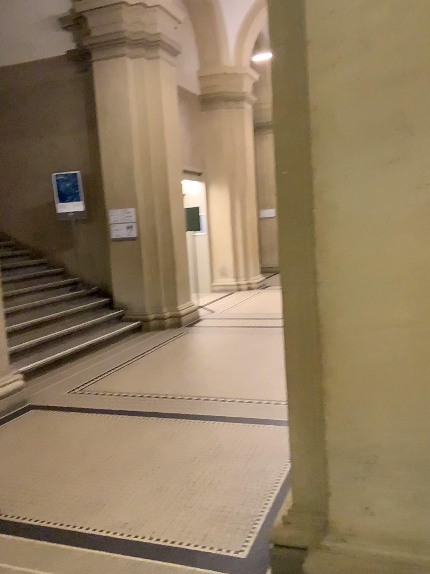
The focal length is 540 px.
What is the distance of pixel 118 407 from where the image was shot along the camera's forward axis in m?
4.57

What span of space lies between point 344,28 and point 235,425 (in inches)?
116

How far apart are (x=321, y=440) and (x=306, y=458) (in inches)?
4.1

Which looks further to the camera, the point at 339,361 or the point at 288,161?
the point at 288,161

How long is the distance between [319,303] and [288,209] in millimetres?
413

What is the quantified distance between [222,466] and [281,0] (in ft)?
8.48

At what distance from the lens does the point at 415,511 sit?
1.98 metres

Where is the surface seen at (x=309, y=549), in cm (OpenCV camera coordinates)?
(39, 108, 223)

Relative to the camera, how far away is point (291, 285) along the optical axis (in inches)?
86.5

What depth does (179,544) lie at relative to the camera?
2.58m

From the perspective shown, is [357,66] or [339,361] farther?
[339,361]

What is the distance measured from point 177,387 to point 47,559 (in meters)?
2.49

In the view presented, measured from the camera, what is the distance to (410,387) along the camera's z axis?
1930 mm

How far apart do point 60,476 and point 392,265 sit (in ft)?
8.26

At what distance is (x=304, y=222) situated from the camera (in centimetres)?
215

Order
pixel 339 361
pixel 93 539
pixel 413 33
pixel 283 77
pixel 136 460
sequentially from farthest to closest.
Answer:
1. pixel 136 460
2. pixel 93 539
3. pixel 283 77
4. pixel 339 361
5. pixel 413 33

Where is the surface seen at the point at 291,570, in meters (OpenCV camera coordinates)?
(0.32, 1.19, 2.28)

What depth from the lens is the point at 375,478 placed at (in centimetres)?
202

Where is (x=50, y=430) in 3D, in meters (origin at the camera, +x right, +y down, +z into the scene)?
(-1.26, 1.10, 4.18)

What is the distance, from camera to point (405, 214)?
6.08 ft

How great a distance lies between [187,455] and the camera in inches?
140

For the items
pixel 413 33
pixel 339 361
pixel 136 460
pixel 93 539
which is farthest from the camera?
pixel 136 460

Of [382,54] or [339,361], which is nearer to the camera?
[382,54]
